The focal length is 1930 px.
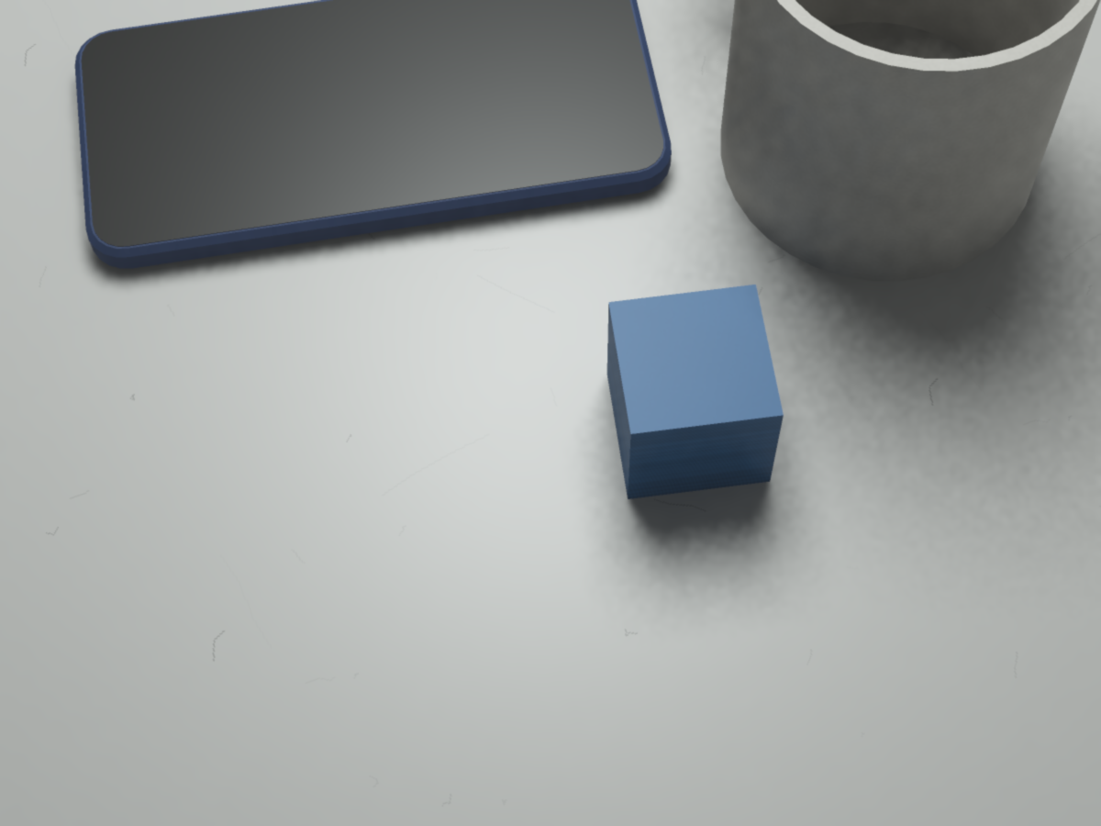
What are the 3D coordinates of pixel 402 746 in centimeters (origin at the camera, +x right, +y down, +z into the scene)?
(-3.1, 7.0, 40.7)

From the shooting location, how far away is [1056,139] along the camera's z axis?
47.6 centimetres

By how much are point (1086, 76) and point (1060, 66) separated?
8.8cm

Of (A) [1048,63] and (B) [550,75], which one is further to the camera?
(B) [550,75]

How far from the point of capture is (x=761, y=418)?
1.329 feet

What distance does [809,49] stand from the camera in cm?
39.6

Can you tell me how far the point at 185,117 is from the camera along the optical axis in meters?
0.472

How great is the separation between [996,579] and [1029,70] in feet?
0.361

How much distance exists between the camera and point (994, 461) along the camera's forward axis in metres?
0.435

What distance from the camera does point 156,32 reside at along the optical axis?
485 millimetres

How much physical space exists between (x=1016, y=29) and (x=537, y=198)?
121 mm

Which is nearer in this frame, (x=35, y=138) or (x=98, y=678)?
(x=98, y=678)

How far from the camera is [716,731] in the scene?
40.7cm

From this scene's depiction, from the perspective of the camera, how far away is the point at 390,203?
1.509 ft

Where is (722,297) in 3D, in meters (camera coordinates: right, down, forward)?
(0.037, -0.025, 0.418)

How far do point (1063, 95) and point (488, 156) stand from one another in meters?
0.135

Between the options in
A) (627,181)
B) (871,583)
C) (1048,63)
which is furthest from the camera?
(627,181)
